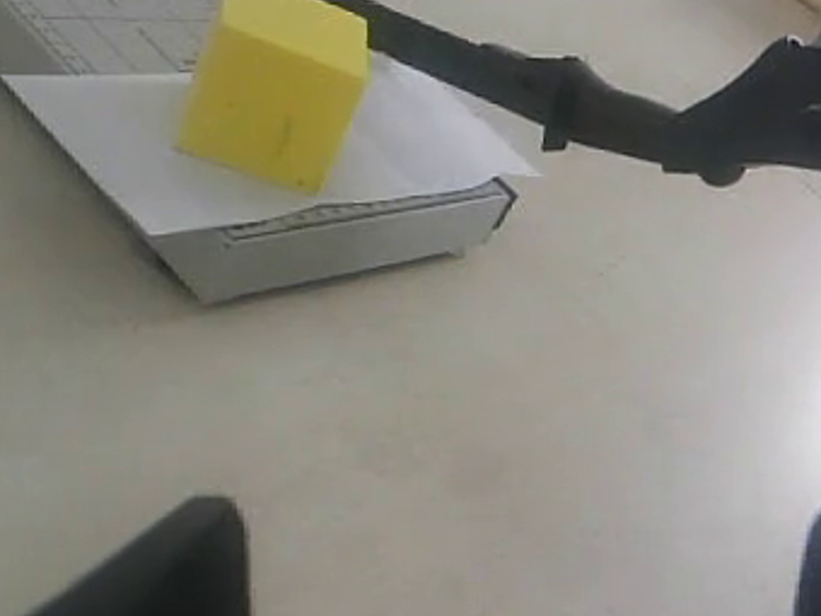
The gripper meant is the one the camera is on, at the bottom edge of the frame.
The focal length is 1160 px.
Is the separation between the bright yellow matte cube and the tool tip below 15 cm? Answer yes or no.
no
